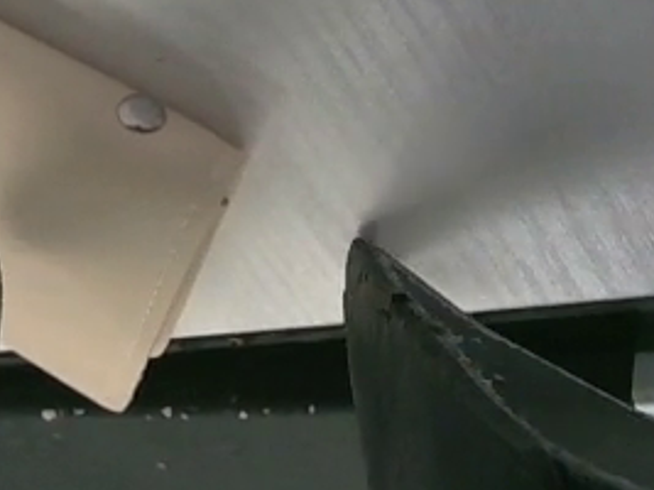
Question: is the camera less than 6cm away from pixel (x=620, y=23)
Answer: no

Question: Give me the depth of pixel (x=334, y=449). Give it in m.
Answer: approximately 0.198m

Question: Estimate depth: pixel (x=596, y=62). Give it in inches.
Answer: approximately 4.4in

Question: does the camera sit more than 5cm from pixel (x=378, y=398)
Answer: yes

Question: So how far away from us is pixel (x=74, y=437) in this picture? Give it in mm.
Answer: approximately 250mm

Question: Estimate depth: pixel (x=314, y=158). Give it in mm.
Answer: approximately 141mm

